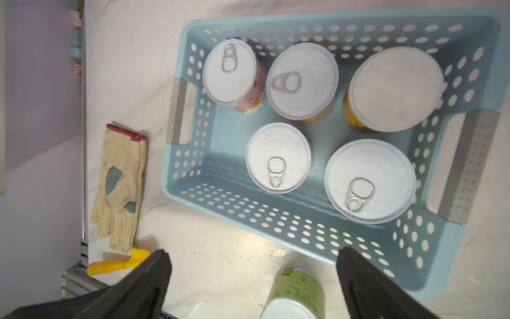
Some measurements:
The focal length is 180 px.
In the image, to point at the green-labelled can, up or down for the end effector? down
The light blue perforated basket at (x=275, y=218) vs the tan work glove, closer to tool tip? light blue perforated basket
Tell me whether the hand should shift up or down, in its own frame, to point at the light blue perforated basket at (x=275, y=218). down
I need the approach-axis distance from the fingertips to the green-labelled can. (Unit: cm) 6.2
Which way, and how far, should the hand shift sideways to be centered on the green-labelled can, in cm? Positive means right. +5.3
